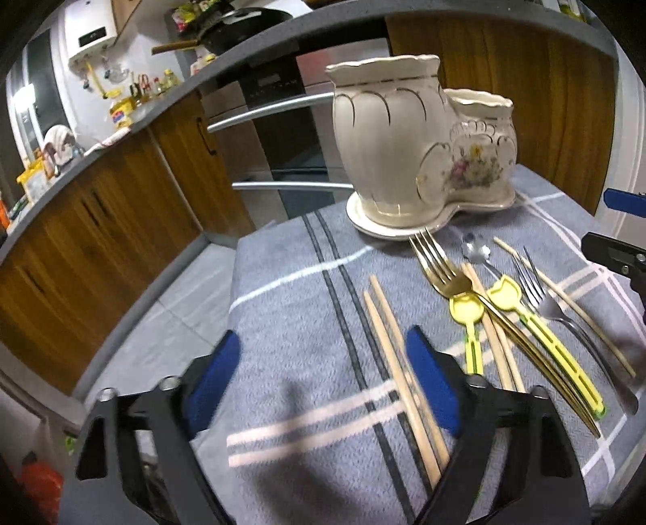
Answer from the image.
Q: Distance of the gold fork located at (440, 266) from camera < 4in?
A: No.
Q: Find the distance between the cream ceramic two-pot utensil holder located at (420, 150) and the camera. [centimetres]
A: 14.1cm.
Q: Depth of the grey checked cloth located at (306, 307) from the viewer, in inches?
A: 7.4in.
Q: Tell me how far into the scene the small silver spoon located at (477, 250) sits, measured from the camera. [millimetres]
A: 181mm.
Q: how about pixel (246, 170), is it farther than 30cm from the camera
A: Yes.
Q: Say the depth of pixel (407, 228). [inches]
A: 7.6in.
